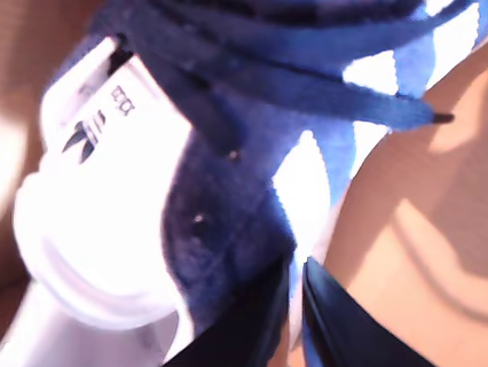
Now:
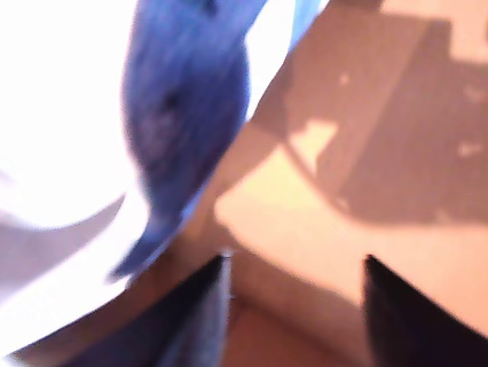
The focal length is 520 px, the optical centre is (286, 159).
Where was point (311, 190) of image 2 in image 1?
hidden
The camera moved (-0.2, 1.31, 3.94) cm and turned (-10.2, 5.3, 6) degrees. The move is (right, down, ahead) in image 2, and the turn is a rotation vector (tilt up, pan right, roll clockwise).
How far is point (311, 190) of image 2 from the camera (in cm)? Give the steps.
In image 1: hidden, so can't triangulate
Estimated depth ~ 17.6 cm
